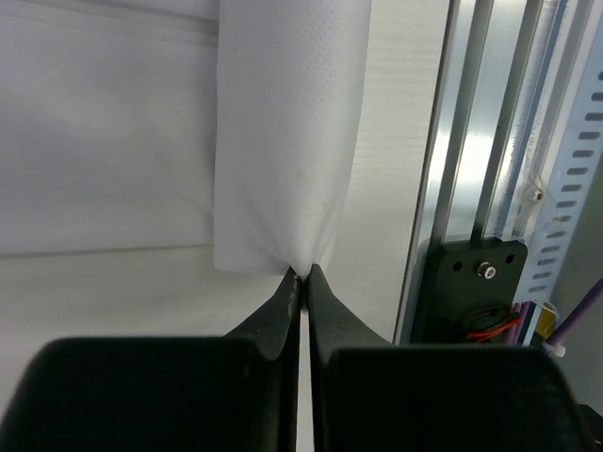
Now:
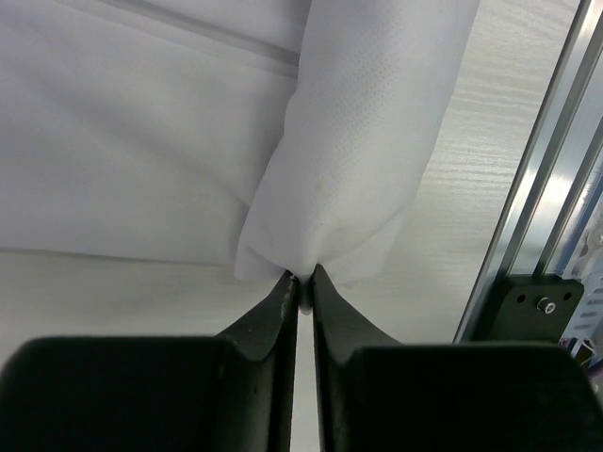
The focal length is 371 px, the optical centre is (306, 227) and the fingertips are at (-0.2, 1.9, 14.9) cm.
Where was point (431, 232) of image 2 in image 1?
[354, 204]
